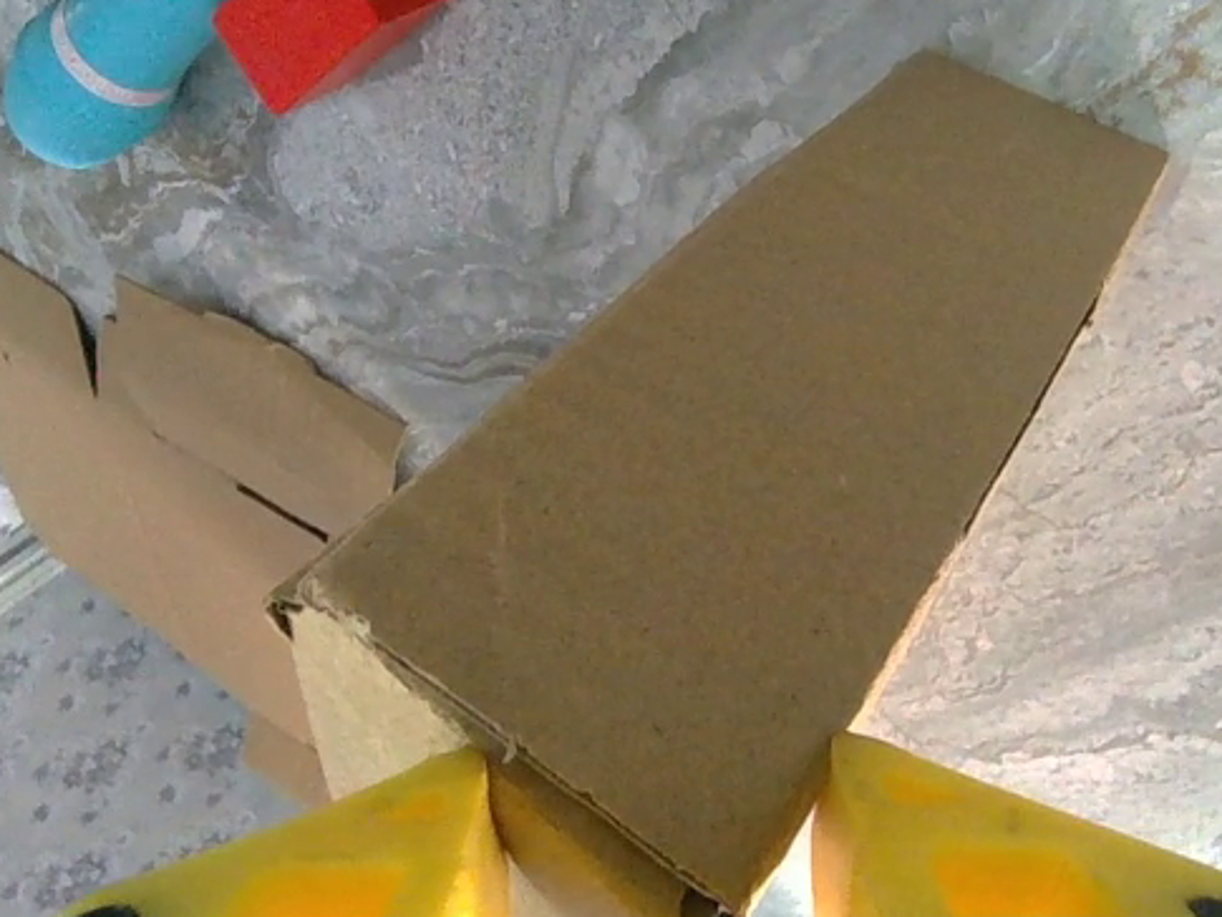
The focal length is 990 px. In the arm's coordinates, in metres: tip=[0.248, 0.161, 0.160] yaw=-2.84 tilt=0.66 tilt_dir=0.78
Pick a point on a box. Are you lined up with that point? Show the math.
Box: pixel (663, 575)
Going straight down, the gripper lands at: (664, 799)
Offset right in the image ≈ -0.009 m
Offset up in the image ≈ 0.012 m
Image right, in the arm's axes = (cos(yaw), sin(yaw)) = (cos(-2.84), sin(-2.84)) = (-0.955, -0.297)
Image up, in the arm's axes = (-sin(yaw), cos(yaw)) = (0.297, -0.955)
Move = offset right × image right + offset up × image up = -0.009 × (-0.955, -0.297) + 0.012 × (0.297, -0.955) = (0.012, -0.009) m
New position = tip + move = (0.248, 0.161) + (0.012, -0.009) = (0.260, 0.152) m
Distance to move = √(0.012² + (-0.009)²) = 0.015 m
Lined up (within 0.02 m)? 0.015 < 0.02, so yes
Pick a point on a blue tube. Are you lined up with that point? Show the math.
Blue tube: pixel (104, 59)
Going straight down, the gripper lands at: (664, 799)
Offset right in the image ≈ -0.264 m
Offset up in the image ≈ -0.017 m, ignoring height (the point only appears above the landing spot because of the viewpoint)
Image right, in the arm's axes = (cos(yaw), sin(yaw)) = (cos(-2.84), sin(-2.84)) = (-0.955, -0.297)
Image up, in the arm's axes = (-sin(yaw), cos(yaw)) = (0.297, -0.955)
Move = offset right × image right + offset up × image up = -0.264 × (-0.955, -0.297) + (-0.017) × (0.297, -0.955) = (0.247, 0.095) m
New position = tip + move = (0.248, 0.161) + (0.247, 0.095) = (0.495, 0.256) m
Distance to move = √(0.247² + 0.095²) = 0.265 m
Lined up (within 0.02 m)? 0.265 ≥ 0.02, so no
